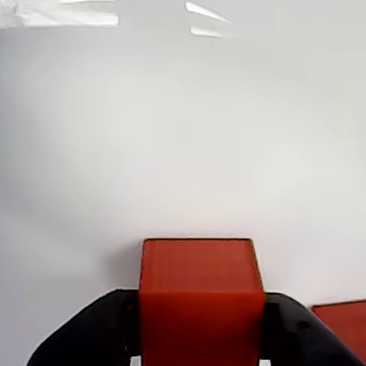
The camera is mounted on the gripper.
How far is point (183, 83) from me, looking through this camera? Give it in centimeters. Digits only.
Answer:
9.7
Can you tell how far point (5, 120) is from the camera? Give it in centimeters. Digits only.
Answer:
10.0
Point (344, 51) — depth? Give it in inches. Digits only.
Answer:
3.7
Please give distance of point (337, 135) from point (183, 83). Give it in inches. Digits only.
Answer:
1.1
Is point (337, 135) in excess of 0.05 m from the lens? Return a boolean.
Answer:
true
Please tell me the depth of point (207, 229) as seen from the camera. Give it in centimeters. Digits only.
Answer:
10.6
